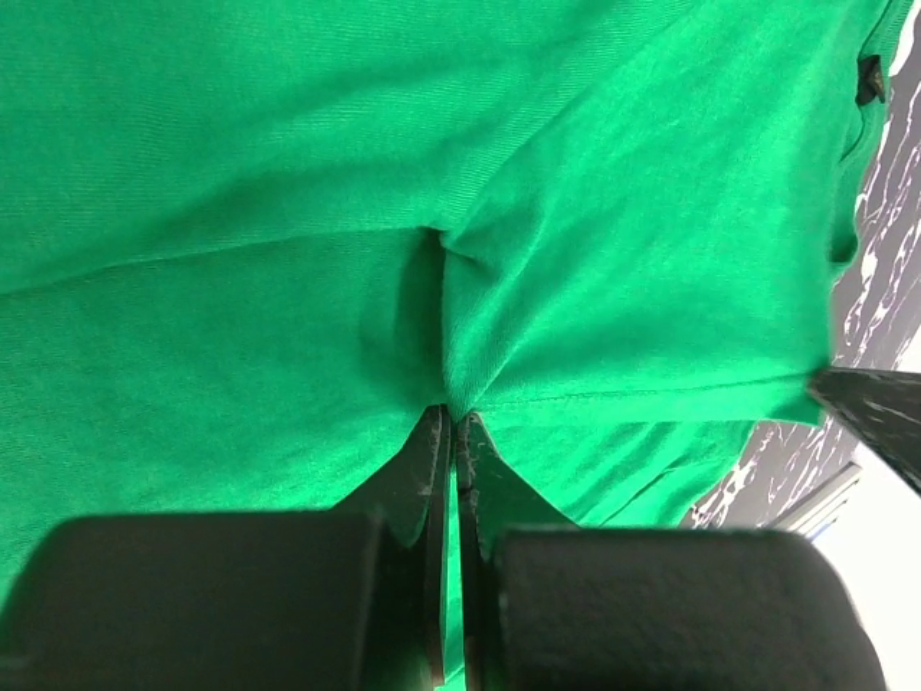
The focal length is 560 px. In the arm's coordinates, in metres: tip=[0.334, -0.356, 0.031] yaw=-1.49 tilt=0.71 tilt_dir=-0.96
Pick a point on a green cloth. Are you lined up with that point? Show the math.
Green cloth: at (295, 223)
Going straight down, the gripper lands at: (422, 395)
Offset right in the image ≈ -0.032 m
Offset up in the image ≈ 0.057 m
Image right, in the arm's axes = (cos(yaw), sin(yaw)) = (cos(-1.49), sin(-1.49)) = (0.081, -0.997)
Image up, in the arm's axes = (-sin(yaw), cos(yaw)) = (0.997, 0.081)
Move = offset right × image right + offset up × image up = -0.032 × (0.081, -0.997) + 0.057 × (0.997, 0.081) = (0.054, 0.037) m
New position = tip + move = (0.334, -0.356) + (0.054, 0.037) = (0.388, -0.319) m
Length of the move = √(0.054² + 0.037²) = 0.065 m
Lined up (within 0.02 m)? 0.065 ≥ 0.02, so no
